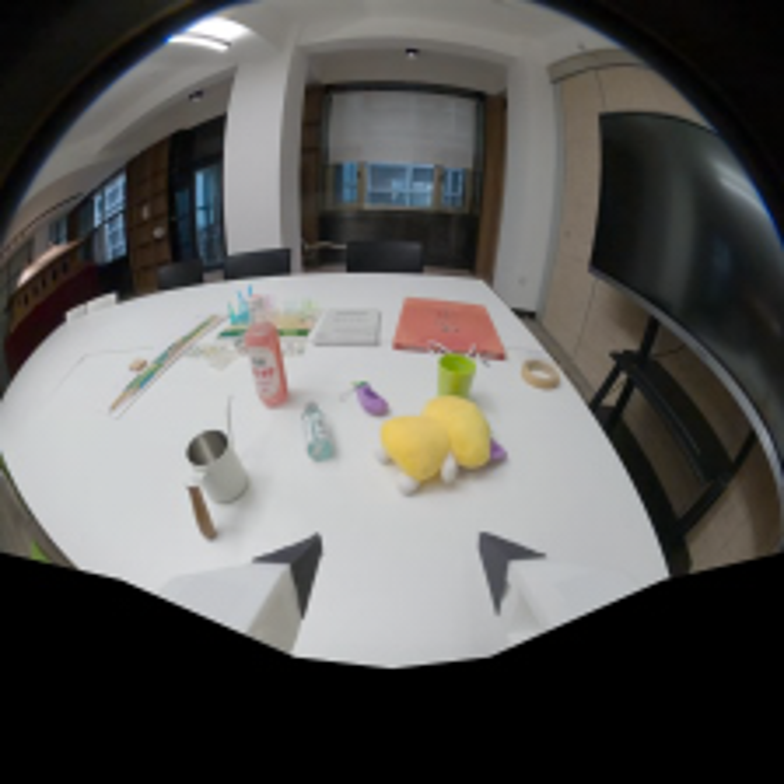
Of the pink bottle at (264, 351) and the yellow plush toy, the yellow plush toy is less tall.
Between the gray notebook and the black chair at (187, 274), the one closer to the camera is the gray notebook.
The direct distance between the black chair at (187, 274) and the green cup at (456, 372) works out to 226.5 centimeters.
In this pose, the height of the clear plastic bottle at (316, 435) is 4.2 centimeters.
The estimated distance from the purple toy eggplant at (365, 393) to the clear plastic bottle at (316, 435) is 14.6 centimeters.
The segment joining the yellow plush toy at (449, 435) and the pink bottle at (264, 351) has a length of 34.2 centimeters.
